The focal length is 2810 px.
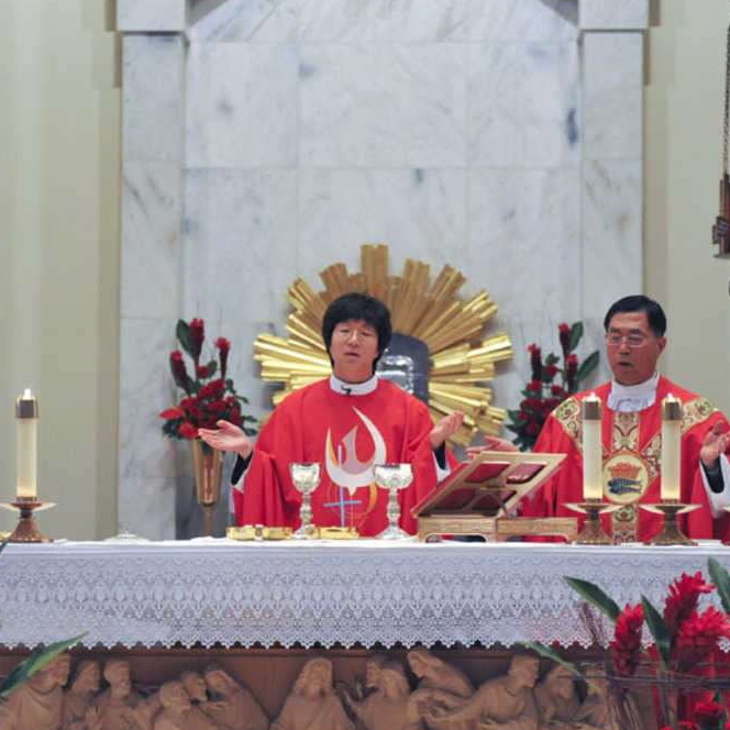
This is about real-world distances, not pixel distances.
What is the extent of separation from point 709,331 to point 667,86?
4.35ft

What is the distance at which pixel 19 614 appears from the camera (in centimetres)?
725

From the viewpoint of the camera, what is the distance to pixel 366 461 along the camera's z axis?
415 inches

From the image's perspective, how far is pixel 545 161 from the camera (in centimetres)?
1483

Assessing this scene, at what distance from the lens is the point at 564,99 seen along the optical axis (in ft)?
48.8

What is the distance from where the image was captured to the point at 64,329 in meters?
14.9

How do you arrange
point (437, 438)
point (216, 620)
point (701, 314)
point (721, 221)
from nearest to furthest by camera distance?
point (216, 620)
point (437, 438)
point (721, 221)
point (701, 314)

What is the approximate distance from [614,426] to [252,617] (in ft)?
10.6

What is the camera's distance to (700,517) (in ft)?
30.3

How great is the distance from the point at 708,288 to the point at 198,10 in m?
3.11

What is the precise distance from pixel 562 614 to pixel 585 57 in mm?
7677

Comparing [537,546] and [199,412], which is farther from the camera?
[199,412]

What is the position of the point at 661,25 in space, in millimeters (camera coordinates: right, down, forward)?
(1576, -1804, 14927)

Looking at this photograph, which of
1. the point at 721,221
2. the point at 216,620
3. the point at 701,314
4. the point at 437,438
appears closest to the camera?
the point at 216,620

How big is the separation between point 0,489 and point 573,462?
17.5ft

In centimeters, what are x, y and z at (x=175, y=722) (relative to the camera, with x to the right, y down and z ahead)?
(-50, 95, 747)

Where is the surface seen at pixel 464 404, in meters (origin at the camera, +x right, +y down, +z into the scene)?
(0.51, 0.20, 14.43)

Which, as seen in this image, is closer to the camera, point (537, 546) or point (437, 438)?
point (537, 546)

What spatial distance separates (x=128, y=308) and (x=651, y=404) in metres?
4.70

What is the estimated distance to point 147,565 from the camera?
7.28m

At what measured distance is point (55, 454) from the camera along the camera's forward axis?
14.8 m

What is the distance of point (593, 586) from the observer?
4746mm

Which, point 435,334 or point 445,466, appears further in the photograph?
point 435,334
